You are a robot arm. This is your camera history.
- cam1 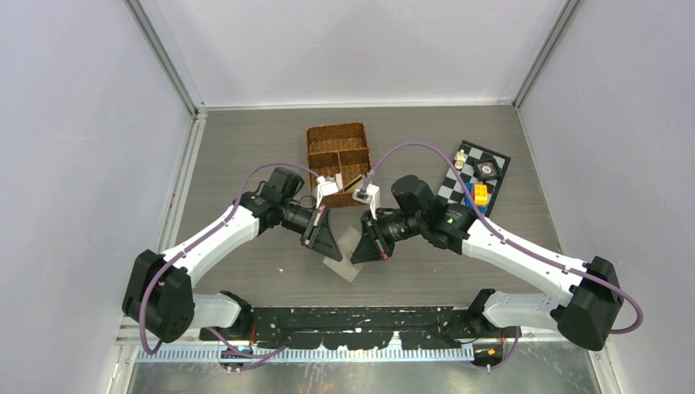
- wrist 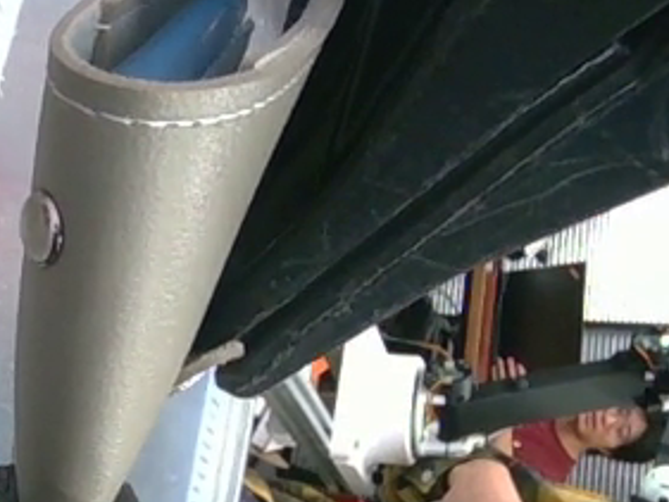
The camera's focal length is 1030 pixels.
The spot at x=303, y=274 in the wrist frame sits 14.2 cm from the camera.
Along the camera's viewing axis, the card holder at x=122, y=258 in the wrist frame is 8.9 cm out.
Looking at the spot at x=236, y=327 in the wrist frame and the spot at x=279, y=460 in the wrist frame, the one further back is the spot at x=279, y=460 in the wrist frame.
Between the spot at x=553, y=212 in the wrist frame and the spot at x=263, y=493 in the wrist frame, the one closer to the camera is the spot at x=553, y=212 in the wrist frame.
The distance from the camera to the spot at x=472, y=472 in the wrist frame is 109.0 cm.
